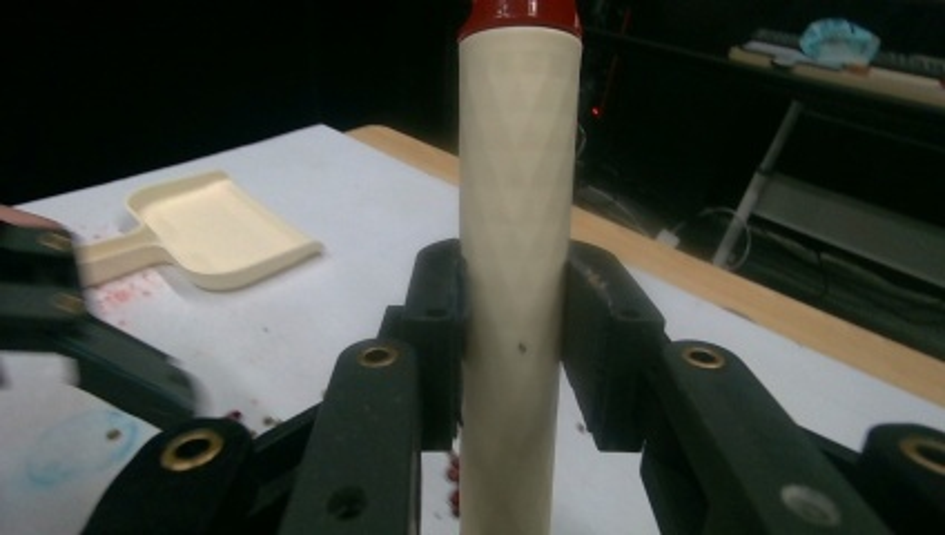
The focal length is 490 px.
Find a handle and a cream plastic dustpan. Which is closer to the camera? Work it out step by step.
Handle: pixel (117, 257), depth ~ 36.1 cm
Cream plastic dustpan: pixel (208, 230), depth ~ 42.7 cm
Depths: 36.1 < 42.7
Closer to the camera: handle
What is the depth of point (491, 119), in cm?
8.7
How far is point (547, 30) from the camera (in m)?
0.08
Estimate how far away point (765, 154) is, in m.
1.46
